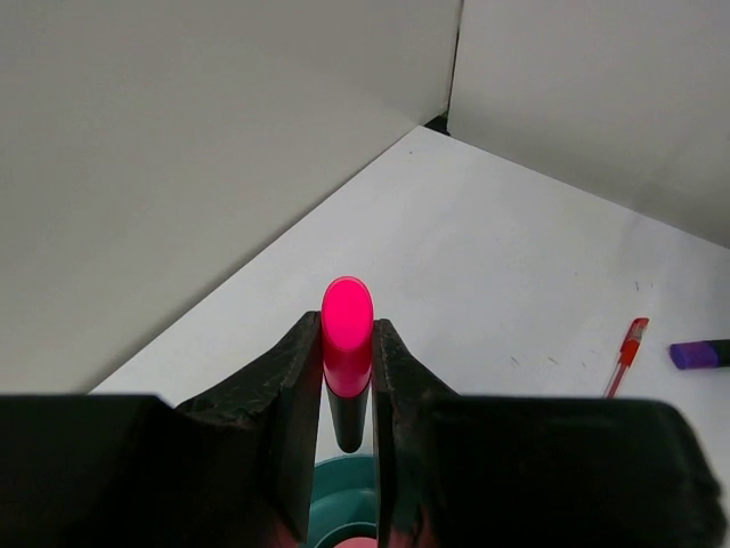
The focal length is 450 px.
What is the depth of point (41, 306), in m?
0.334
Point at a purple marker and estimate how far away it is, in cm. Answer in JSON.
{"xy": [703, 354], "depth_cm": 41.6}
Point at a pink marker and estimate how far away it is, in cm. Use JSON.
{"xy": [348, 314], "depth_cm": 13.0}
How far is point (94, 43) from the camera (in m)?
0.274
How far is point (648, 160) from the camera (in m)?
0.573
